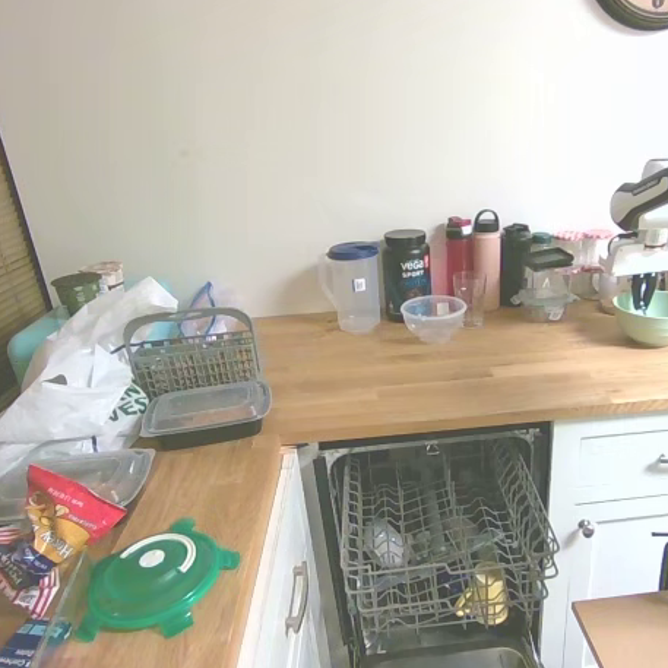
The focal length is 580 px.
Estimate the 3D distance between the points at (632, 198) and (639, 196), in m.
0.025
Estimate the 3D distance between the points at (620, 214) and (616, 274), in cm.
18.9
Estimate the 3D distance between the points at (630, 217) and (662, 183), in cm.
11.6
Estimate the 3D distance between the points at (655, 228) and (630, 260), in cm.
13.7
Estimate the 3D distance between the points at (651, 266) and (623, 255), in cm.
8.1
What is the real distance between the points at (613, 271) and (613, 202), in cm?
18.3
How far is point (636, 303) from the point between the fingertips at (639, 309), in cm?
2.0
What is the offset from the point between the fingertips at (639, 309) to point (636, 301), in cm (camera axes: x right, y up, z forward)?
-1.2, 1.7, -1.1
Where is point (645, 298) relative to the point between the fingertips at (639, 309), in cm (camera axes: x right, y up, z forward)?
0.5, 2.3, -2.3
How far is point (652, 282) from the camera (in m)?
1.349
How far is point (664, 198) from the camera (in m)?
1.029
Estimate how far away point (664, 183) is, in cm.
102.6
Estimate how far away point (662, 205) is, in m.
1.054
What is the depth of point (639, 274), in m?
1.332
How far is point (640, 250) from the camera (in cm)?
129.7
